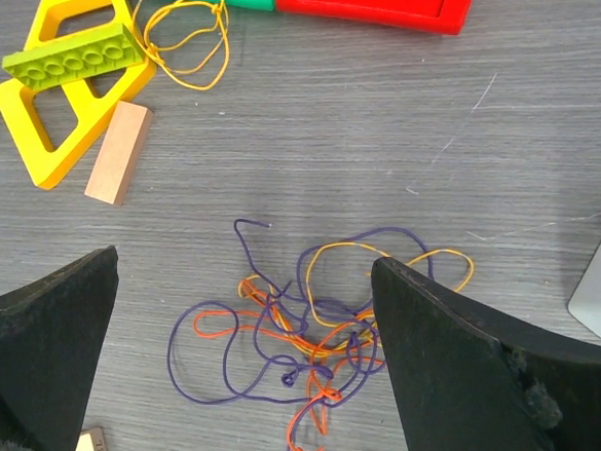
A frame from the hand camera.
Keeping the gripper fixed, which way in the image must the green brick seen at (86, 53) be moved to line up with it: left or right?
Right
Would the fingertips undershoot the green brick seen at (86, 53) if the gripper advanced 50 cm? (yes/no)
No
